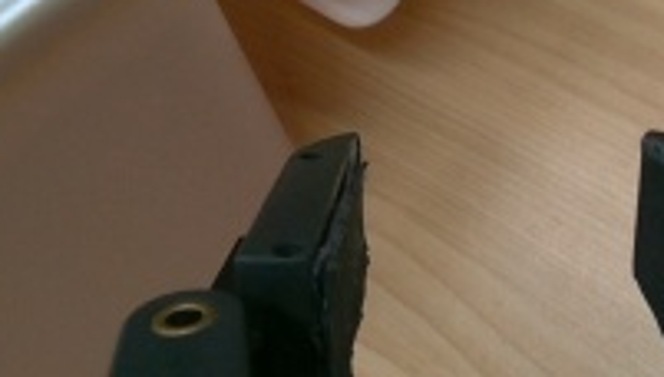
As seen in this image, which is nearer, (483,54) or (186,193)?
(186,193)

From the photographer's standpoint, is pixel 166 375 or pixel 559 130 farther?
pixel 559 130

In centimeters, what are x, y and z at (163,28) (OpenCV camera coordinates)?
(-3.9, -3.8, 17.4)

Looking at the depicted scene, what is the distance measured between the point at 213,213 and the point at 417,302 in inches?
2.76

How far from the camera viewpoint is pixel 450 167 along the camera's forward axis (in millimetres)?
254

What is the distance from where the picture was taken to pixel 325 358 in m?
0.08

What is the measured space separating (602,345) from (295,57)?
0.17 metres

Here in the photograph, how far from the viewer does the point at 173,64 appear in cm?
18.2

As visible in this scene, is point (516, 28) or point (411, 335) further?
point (516, 28)

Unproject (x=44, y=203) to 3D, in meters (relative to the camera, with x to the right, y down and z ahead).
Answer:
(-0.065, 0.003, 0.178)

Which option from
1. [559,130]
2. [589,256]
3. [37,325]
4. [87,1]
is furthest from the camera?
[559,130]

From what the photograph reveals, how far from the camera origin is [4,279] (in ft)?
0.60

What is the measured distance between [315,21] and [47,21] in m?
0.17

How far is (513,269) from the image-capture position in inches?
9.01

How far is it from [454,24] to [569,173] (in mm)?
85

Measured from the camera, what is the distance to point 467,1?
0.29 metres

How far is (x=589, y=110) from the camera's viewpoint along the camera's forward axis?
0.25 meters

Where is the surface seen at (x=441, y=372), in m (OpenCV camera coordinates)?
(0.034, 0.056, 0.220)

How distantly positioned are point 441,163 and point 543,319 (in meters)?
0.07

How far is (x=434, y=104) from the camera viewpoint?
0.886 ft

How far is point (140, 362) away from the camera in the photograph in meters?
0.07

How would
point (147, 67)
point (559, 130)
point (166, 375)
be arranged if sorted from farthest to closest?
point (559, 130) > point (147, 67) > point (166, 375)

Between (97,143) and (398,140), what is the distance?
11.9cm
